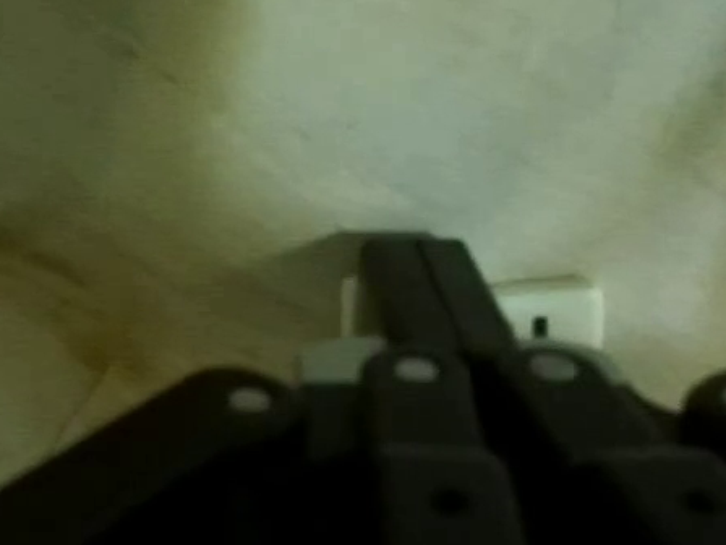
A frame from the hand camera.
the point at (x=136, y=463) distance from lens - 0.11 metres
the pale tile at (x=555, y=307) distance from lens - 0.18 metres
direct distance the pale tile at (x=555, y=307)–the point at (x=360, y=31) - 0.05 metres
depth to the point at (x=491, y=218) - 0.18 metres
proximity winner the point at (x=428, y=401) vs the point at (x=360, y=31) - The point at (x=428, y=401)
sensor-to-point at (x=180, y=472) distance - 0.11 metres
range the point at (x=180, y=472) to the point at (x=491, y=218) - 0.08 metres
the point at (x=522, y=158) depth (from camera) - 0.17 metres
